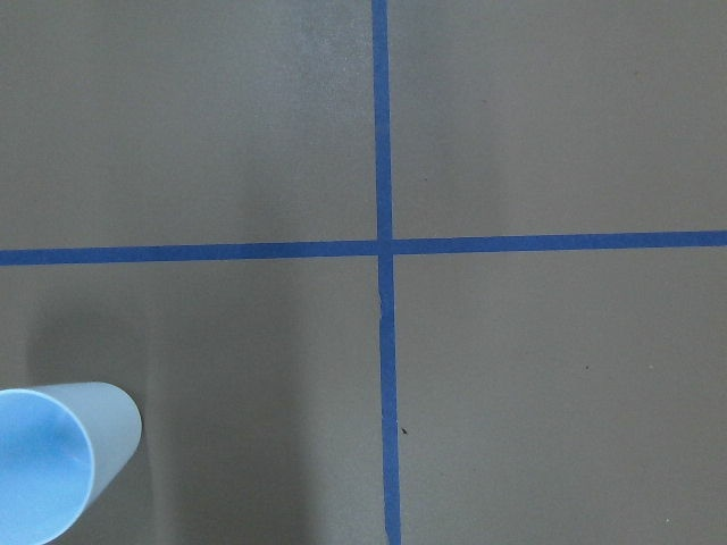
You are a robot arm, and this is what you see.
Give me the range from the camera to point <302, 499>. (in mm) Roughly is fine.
333 millimeters or so.

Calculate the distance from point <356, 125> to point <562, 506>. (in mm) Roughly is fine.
I get 279 millimeters.

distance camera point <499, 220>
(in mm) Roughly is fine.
I'd say 338 millimeters.

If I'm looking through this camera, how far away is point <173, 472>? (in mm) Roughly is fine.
It's roughly 332 millimeters from the lens.

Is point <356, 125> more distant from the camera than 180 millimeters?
yep

